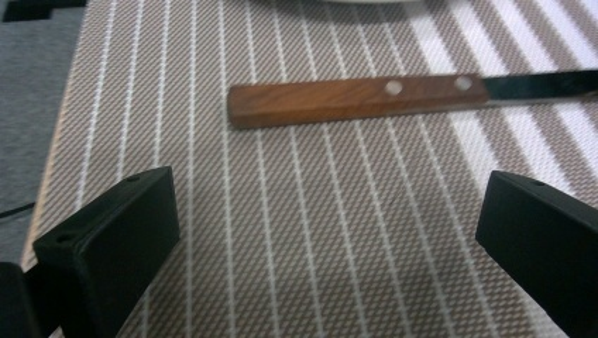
> For this image, determine the depth of the spot at (x=210, y=55). In inches, please. Tell me briefly.
5.2in or so.
> Say the depth of the spot at (x=153, y=231). In inches, please. Tell me briefly.
Roughly 2.9in from the viewpoint.
> How far is the spot at (x=65, y=204) from where the picture was taken (inches)? Tell me briefly.
About 4.1in.
> Which has the larger distance to the camera, the spot at (x=368, y=73) or the spot at (x=425, y=268)? Tell me briefly.
The farther one is the spot at (x=368, y=73).
> what depth is the spot at (x=264, y=65) at
In inches, please. Tell me briefly.
Depth: 5.2in.
> How far does the spot at (x=377, y=126) lie from the point of view of this shot (inches)? Tell me briefly.
The depth is 4.7in.
> Measure how far the spot at (x=377, y=126) and the spot at (x=153, y=231) are from each other. In inches, please. Tell me briefly.
Roughly 3.4in.
